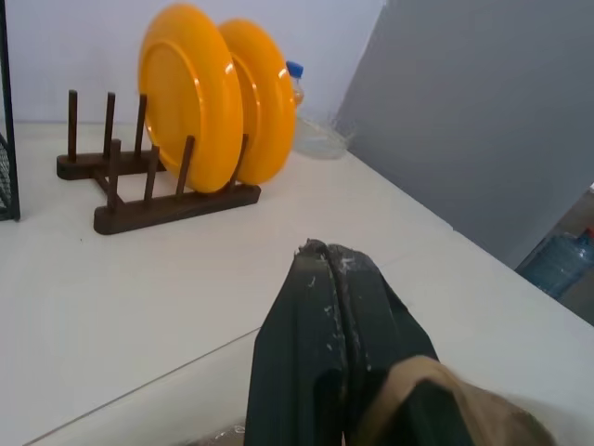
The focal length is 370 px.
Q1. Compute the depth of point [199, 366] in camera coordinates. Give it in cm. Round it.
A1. Its depth is about 29 cm.

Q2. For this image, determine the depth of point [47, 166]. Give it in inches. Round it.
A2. 16 in.

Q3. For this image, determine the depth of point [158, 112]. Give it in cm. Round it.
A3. Depth: 43 cm.

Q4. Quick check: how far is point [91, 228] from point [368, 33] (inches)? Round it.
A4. Best guess: 28 in.

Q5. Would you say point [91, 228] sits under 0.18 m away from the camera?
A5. no

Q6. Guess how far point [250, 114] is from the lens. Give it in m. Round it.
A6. It's about 0.41 m away.

